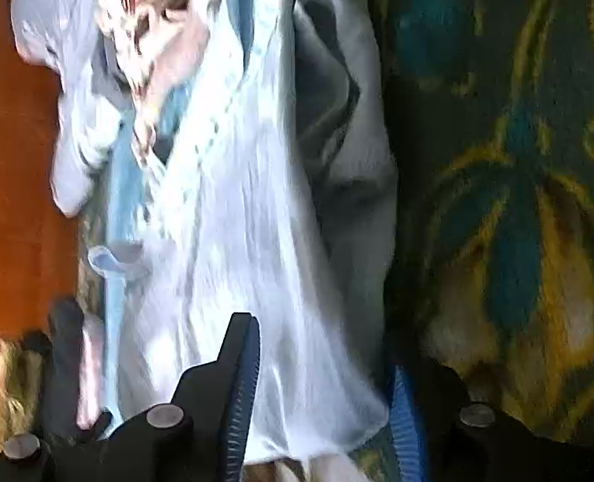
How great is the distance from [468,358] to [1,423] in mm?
786

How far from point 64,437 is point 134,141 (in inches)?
19.36

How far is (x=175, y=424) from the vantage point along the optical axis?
80 mm

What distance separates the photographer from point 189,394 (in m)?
0.092

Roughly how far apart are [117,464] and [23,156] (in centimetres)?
145.4

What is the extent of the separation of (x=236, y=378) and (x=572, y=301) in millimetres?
69

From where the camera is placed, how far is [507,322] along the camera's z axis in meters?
0.094

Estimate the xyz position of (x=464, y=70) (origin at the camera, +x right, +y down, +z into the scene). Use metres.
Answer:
(0.042, -0.042, 0.109)

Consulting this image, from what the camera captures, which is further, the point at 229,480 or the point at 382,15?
the point at 382,15

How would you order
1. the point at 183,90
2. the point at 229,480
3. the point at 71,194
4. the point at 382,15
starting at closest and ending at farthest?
the point at 229,480 → the point at 382,15 → the point at 183,90 → the point at 71,194

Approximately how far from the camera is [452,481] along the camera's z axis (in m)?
0.069

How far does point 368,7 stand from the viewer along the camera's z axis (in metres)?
0.149

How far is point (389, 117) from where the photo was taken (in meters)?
0.136

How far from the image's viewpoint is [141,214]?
1.736 ft

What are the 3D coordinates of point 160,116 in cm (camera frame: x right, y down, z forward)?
(-13.6, -12.2, 44.9)

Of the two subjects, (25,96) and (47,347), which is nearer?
(47,347)

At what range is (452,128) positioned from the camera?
113mm
